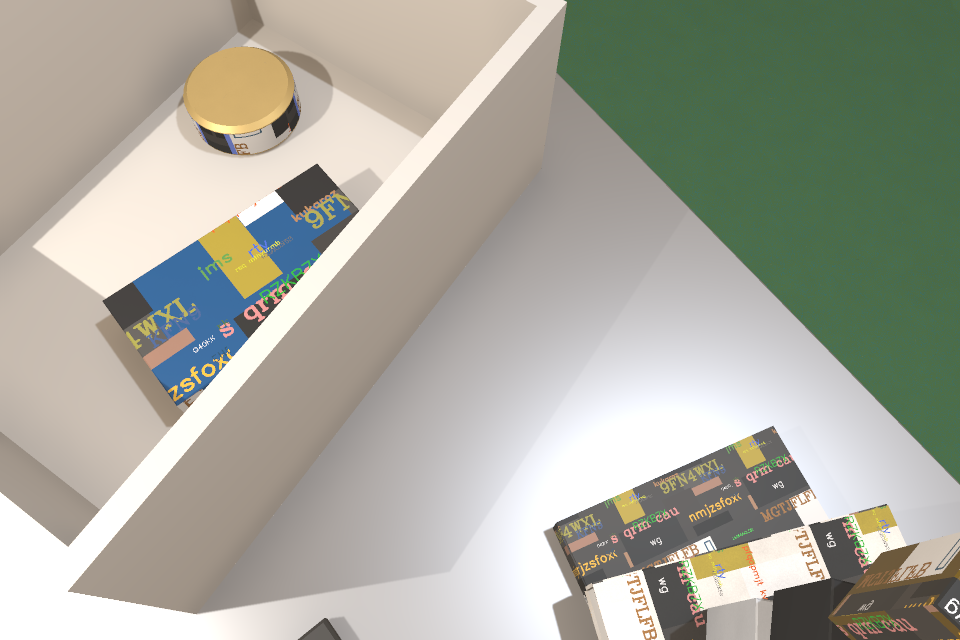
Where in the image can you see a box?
[228,283]

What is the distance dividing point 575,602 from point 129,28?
0.505 metres

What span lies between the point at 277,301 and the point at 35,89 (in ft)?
0.715

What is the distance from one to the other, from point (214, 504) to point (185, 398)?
104 mm

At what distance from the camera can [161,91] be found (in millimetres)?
623

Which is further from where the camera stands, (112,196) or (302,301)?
(112,196)

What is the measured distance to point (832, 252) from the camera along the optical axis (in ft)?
4.969

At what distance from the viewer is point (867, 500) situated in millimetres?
514

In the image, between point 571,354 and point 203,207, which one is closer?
point 571,354

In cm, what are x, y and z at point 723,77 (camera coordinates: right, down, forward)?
(53.0, -52.8, 168.6)

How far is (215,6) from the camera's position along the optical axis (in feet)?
2.046

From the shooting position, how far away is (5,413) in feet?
1.719

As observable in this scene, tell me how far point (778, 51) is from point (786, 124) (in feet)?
0.656

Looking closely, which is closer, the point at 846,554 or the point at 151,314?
the point at 846,554

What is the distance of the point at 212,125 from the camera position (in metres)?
0.582

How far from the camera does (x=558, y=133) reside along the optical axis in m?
0.630

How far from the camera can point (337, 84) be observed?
2.106ft

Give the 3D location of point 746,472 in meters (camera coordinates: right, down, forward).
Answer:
(0.171, 0.098, 0.498)
